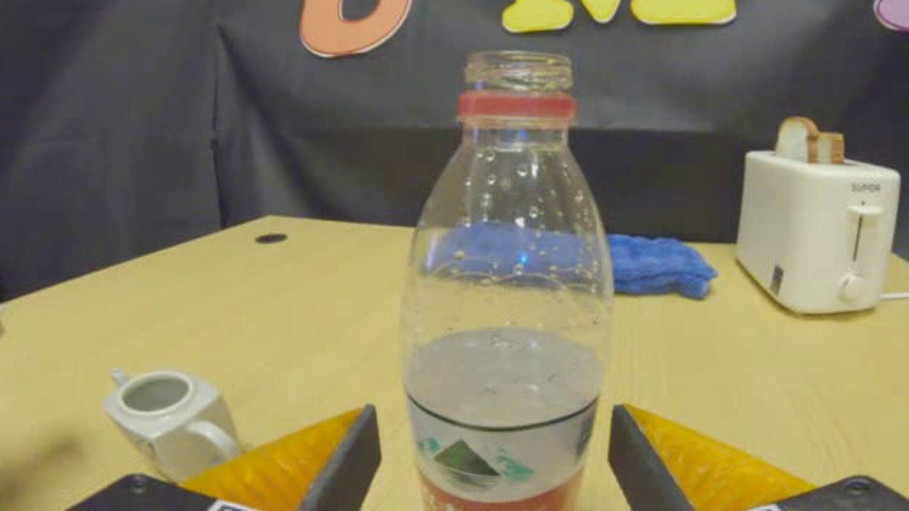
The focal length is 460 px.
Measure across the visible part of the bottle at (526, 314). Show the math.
Physical size ≈ 5.5 cm
Endpoints: (403, 306), (609, 320)
Apparent size = √((609 − 403)² + (320 − 306)²) = 206 px
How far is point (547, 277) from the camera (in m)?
0.112
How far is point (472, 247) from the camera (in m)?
0.112
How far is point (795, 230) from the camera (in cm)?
38.1
